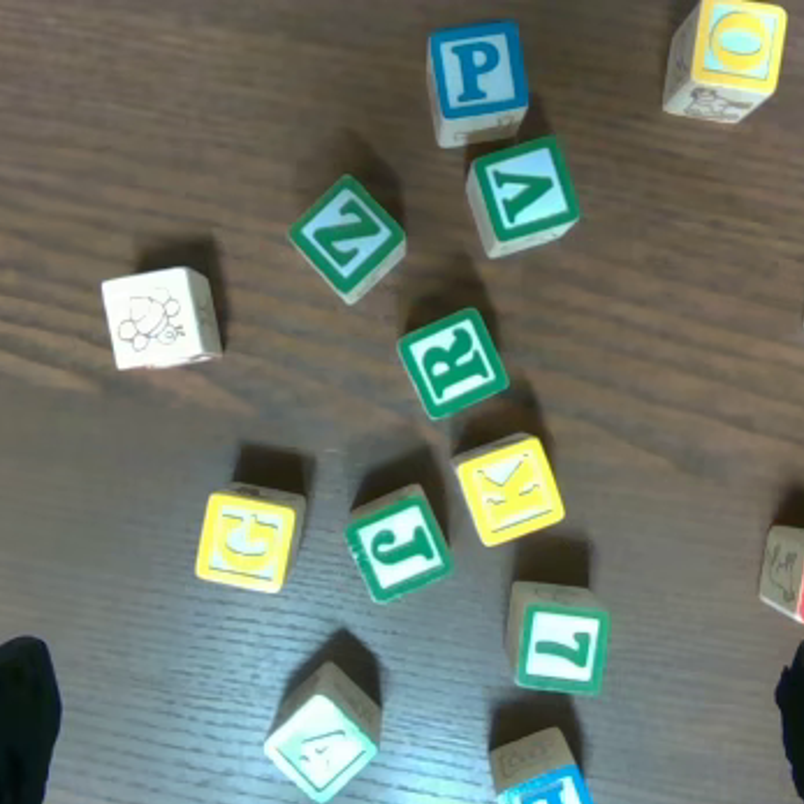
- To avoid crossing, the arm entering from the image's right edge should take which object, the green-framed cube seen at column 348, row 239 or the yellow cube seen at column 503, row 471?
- the yellow cube
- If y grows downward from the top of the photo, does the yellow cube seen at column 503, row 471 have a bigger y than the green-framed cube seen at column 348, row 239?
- yes
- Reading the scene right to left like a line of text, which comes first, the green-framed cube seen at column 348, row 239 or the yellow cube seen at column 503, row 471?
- the yellow cube
